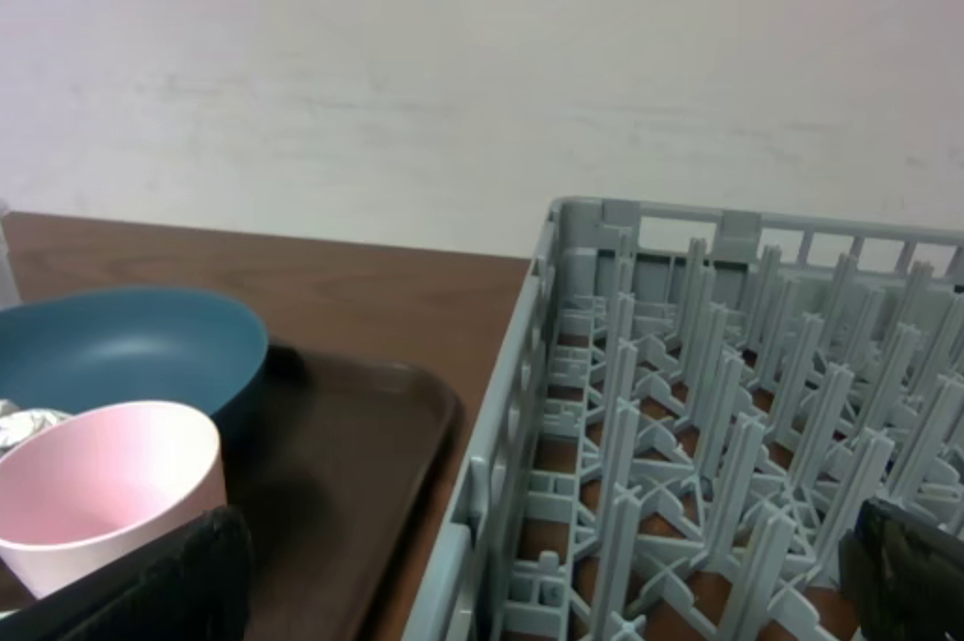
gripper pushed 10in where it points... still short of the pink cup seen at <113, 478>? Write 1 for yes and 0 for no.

0

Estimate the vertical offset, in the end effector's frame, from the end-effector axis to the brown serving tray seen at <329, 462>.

Down by 14.1cm.

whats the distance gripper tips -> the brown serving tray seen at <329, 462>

28.5cm.

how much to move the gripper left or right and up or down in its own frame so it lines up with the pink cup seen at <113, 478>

Left by 17.3cm, then down by 8.4cm.

